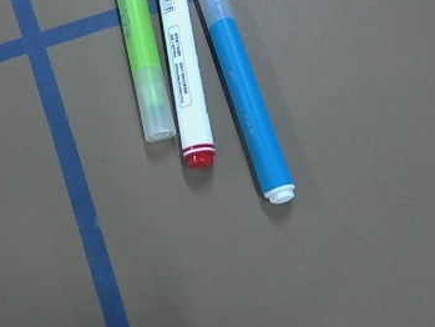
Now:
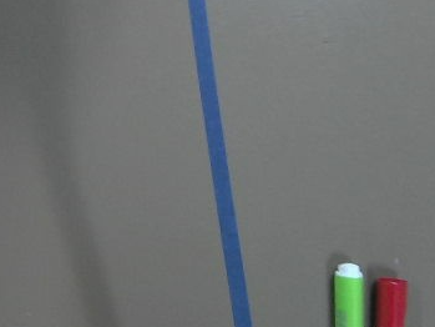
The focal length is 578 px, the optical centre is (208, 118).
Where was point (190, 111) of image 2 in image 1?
out of view
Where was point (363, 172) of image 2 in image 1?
out of view
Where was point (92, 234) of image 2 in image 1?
out of view
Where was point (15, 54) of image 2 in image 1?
out of view
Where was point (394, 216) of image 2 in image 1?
out of view
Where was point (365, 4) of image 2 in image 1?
out of view
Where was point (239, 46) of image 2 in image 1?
out of view
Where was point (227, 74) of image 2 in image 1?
out of view
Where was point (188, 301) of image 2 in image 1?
out of view
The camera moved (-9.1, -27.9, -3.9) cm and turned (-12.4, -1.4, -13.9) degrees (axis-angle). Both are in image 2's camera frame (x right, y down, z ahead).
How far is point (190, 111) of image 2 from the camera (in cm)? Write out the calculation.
Match in image 1: out of view, so can't triangulate
Estimated depth ≈ 35.0 cm
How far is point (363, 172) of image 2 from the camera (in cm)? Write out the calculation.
Match in image 1: out of view, so can't triangulate
Estimated depth ≈ 35.3 cm
